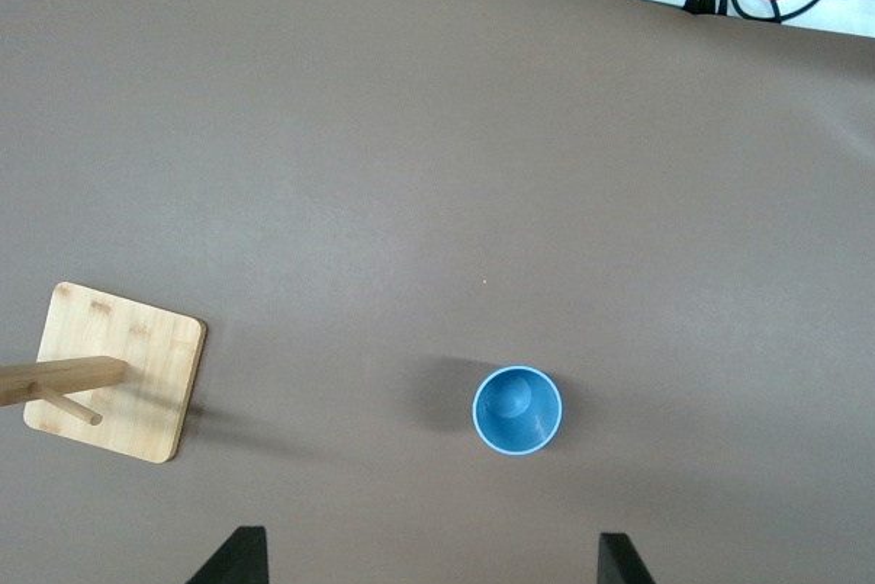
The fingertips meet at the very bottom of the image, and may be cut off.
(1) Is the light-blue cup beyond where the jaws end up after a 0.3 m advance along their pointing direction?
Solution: yes
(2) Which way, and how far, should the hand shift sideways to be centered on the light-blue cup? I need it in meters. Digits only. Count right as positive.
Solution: 0.061
